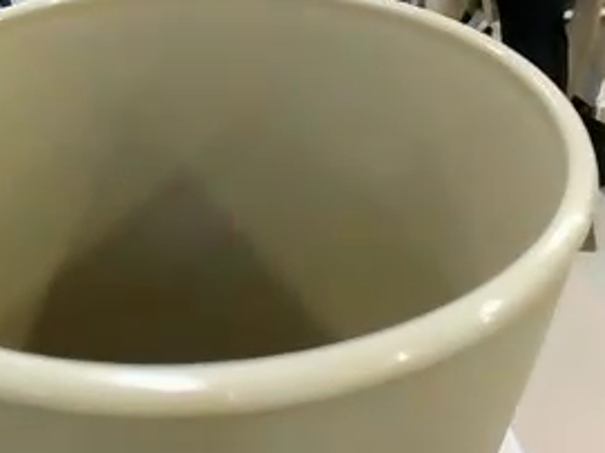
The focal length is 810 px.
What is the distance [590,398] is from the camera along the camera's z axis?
0.574 meters

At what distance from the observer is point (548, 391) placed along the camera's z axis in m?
0.581

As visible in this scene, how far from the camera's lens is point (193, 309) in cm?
13.8

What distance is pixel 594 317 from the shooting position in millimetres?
644
